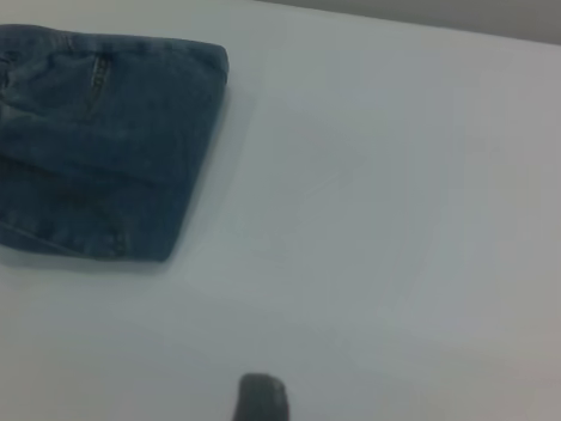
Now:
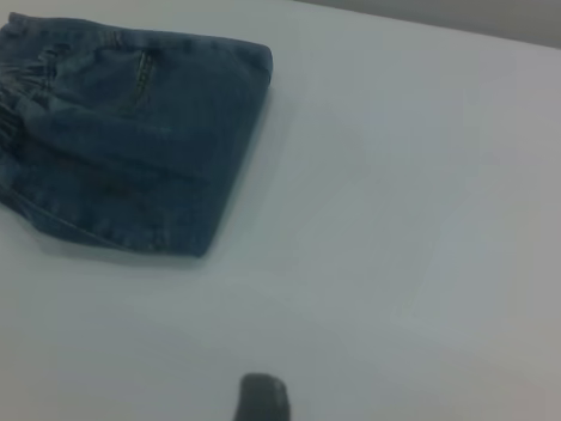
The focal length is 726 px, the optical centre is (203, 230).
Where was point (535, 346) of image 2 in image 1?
[499, 333]
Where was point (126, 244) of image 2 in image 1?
[86, 252]
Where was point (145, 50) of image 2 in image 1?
[98, 54]
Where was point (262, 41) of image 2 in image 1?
[218, 42]
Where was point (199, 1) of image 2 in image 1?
[152, 3]
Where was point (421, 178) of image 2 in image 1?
[380, 172]
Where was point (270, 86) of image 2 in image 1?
[227, 86]
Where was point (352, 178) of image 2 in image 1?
[312, 175]
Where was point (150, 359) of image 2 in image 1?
[115, 368]
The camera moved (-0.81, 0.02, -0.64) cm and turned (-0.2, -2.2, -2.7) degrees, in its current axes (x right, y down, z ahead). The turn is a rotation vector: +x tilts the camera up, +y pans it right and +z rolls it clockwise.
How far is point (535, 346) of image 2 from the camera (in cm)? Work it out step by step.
In image 1: (499, 333)
Lens distortion: small
With the camera's turn undone = (499, 333) rotated by (0.2, 2.2, 2.7) degrees = (527, 347)
Parallax in x = 527 − 535 = -8 px, too small to triangulate
Depth ≈ 48.4 cm
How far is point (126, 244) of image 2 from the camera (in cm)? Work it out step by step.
In image 1: (86, 252)
Lens distortion: small
With the camera's turn undone = (86, 252) rotated by (0.2, 2.2, 2.7) degrees = (114, 245)
Parallax in x = 114 − 126 = -12 px
Pixels from centre = 114 − 203 = -89 px
Depth = (focal length × move right − pixels from centre × move ahead) ÷ parallax = (726 × (-0.81) − (-89) × (-0.64)) ÷ (-12) = (-588.06 − 56.96) ÷ (-12) = -645.02 ÷ (-12) = 53.8 cm
